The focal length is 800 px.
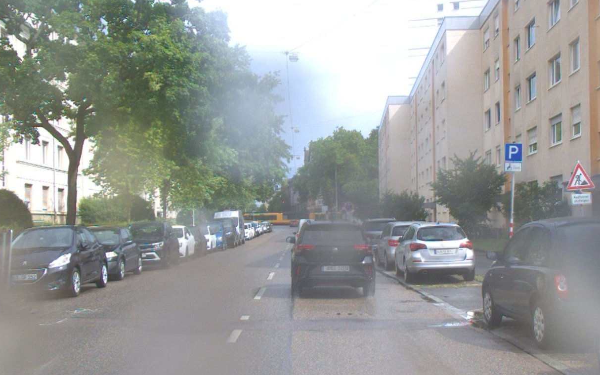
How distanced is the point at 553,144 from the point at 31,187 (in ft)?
111

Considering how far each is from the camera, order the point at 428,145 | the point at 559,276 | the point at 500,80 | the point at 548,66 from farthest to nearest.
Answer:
the point at 428,145
the point at 500,80
the point at 548,66
the point at 559,276

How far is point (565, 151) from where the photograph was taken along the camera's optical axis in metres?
36.3

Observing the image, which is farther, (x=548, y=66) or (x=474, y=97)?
(x=474, y=97)

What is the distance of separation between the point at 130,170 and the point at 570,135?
23322 millimetres

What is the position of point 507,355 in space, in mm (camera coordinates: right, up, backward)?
(2376, -1829, -8960)

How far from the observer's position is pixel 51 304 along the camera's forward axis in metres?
15.7

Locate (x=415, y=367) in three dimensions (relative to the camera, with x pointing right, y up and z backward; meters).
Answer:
(1.22, -1.81, -8.34)

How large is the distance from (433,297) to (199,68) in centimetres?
1673

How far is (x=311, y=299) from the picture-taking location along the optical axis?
15.8 metres

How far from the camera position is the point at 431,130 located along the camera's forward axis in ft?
232

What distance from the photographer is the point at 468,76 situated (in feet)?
195

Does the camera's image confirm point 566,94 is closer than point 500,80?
Yes

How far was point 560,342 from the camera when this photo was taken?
30.0 ft

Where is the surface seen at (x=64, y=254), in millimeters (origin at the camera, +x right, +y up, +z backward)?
(-4819, -1311, -16555)

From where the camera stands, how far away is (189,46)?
102 feet

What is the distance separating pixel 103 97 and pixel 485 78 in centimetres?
3648

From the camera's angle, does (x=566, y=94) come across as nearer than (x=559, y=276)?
No

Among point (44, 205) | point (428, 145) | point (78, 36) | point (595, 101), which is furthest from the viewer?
point (428, 145)

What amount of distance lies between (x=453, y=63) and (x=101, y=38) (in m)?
31.7

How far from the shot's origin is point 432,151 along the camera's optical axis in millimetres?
70038

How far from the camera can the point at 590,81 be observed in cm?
3257

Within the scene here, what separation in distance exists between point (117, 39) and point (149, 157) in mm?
12031
